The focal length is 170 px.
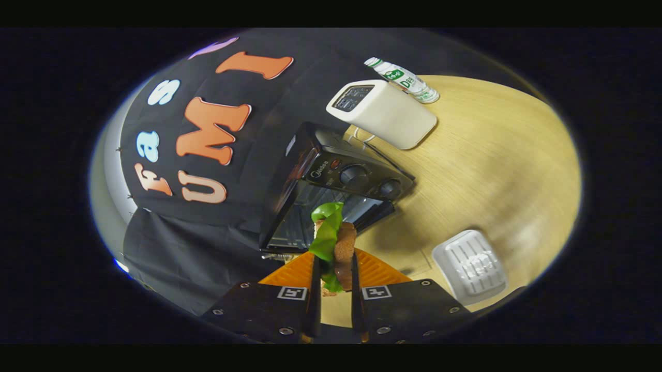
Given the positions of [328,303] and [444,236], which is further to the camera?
[328,303]

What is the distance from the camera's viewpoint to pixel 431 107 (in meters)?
0.260

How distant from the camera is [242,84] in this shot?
390 mm

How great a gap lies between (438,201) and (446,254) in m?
0.093

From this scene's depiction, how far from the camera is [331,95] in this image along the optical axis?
1.668 ft

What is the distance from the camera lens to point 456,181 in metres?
0.203

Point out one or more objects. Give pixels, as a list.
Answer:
- wooden table [496, 155]

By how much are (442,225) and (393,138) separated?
0.187 meters

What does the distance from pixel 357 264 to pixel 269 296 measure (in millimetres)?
66

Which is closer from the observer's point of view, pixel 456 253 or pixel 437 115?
pixel 456 253

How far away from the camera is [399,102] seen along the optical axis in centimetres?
21.8

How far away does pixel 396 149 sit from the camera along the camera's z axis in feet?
1.085

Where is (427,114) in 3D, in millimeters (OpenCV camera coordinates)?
(165, -161, 241)

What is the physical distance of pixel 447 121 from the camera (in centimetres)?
22.8

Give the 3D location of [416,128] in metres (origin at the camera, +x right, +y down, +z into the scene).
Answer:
(0.144, -0.132, 0.259)

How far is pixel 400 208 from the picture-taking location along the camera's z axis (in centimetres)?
28.7

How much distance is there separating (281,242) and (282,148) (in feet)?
1.364

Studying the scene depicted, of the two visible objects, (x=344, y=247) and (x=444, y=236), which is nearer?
(x=344, y=247)
